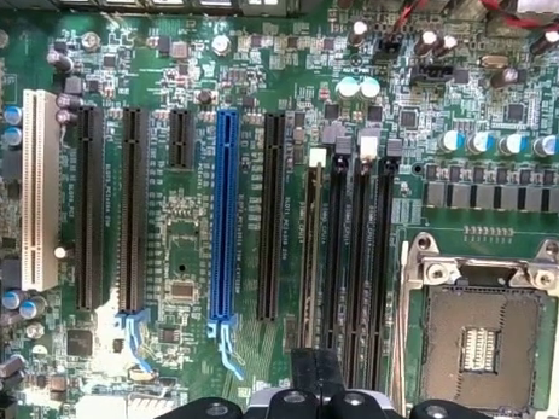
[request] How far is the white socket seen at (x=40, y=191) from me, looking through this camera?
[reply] 0.199 meters
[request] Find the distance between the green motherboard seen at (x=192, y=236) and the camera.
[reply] 0.212 meters
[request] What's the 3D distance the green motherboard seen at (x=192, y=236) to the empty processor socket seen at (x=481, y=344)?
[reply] 0.138 meters
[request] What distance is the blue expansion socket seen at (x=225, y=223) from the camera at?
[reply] 0.206 meters
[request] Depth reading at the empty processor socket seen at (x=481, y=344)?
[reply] 0.210 meters
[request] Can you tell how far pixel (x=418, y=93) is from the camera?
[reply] 0.208 meters
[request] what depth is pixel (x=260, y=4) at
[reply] 0.196 meters
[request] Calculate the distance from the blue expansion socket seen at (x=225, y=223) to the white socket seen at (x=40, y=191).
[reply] 0.079 meters
